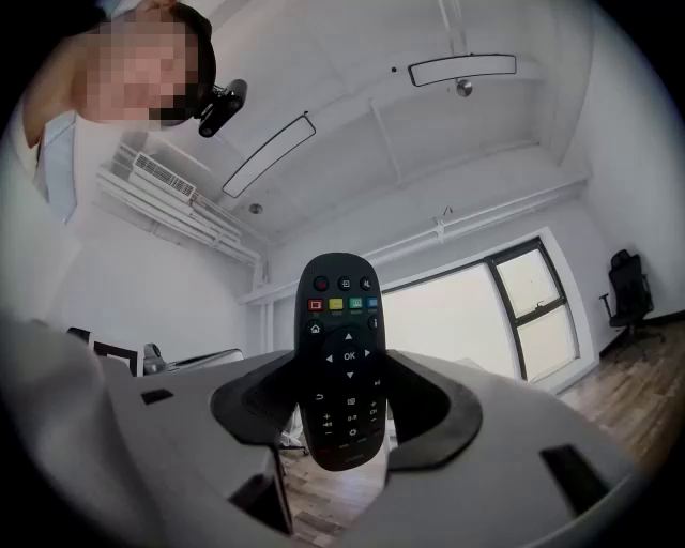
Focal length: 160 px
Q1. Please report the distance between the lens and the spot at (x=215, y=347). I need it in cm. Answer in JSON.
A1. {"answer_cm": 187.6}

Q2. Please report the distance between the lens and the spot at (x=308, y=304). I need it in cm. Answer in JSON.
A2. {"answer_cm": 9.9}

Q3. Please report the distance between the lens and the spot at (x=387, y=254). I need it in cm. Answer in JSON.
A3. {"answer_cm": 169.0}

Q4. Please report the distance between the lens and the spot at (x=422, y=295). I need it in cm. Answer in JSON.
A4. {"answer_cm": 199.0}

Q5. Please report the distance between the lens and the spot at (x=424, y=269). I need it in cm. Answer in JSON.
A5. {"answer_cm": 175.6}

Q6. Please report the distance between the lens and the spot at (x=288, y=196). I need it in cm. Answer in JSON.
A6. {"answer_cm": 224.6}

